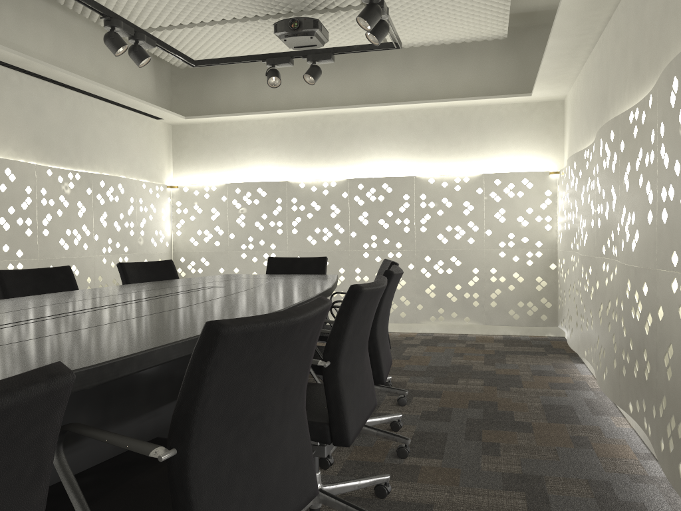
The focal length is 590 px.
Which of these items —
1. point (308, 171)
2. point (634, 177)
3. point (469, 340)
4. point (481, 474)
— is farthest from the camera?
point (308, 171)

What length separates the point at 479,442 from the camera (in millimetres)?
2512

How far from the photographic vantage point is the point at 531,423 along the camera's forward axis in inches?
109

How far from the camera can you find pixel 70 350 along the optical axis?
48.0 inches

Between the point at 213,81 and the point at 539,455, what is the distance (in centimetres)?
471

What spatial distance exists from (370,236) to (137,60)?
2600mm

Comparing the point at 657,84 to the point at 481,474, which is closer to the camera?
the point at 657,84

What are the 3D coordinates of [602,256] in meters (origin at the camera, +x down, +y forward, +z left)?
(0.01, 3.07, -1.37)

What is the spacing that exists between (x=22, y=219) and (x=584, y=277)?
3.61m

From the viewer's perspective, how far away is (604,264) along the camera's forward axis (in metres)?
3.33

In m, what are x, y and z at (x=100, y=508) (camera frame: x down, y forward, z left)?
(0.47, 1.10, 0.45)

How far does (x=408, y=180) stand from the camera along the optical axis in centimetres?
520

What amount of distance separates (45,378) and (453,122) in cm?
500

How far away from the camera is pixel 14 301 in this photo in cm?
222

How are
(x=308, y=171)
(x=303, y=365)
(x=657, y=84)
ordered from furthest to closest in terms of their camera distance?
(x=308, y=171)
(x=657, y=84)
(x=303, y=365)

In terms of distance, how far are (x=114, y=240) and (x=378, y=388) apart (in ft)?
9.38

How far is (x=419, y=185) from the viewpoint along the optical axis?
17.0ft

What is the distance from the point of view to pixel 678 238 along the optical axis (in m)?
1.86

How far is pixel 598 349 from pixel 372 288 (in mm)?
1965

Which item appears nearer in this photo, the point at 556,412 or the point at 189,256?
the point at 556,412

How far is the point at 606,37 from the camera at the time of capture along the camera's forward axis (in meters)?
3.25

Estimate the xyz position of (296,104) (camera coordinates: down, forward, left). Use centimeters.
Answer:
(-143, 559, 41)

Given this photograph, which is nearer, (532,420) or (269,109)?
(532,420)
